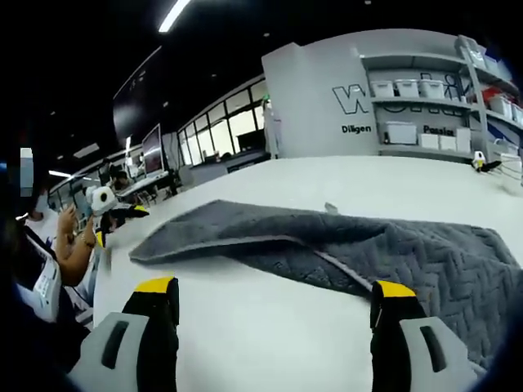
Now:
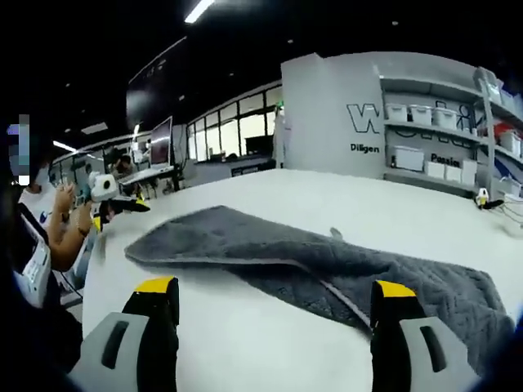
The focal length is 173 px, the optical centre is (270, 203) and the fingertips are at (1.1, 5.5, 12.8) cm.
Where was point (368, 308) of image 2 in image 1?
[367, 273]
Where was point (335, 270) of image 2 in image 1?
[327, 237]
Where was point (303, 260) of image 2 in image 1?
[295, 234]
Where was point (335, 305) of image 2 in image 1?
[333, 273]
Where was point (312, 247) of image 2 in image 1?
[301, 219]
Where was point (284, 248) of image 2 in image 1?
[274, 223]
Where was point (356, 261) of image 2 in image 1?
[349, 226]
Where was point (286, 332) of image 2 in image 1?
[285, 307]
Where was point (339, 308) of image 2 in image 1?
[337, 276]
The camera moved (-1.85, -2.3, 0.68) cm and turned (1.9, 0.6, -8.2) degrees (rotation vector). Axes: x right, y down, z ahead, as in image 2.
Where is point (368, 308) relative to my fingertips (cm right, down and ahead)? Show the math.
Match in image 1: (367, 273)
Lens distortion: too large to triangulate
Estimated depth ≈ 14.5 cm
Right of the camera ≈ 10.9 cm
Down from the camera ≈ 11.8 cm
Offset = (right, down, depth) − fingertips = (10.9, 11.8, 14.5) − (1.1, 5.5, 12.8) = (9.8, 6.3, 1.7) cm
Between the fingers? no
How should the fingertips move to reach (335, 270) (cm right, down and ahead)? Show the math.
Match in image 1: (327, 237)
Lens distortion: too large to triangulate
Estimated depth ≈ 18.9 cm
Right of the camera ≈ 7.8 cm
Down from the camera ≈ 8.1 cm
Offset = (right, down, depth) − fingertips = (7.8, 8.1, 18.9) − (1.1, 5.5, 12.8) = (6.7, 2.6, 6.1) cm
Between the fingers? no
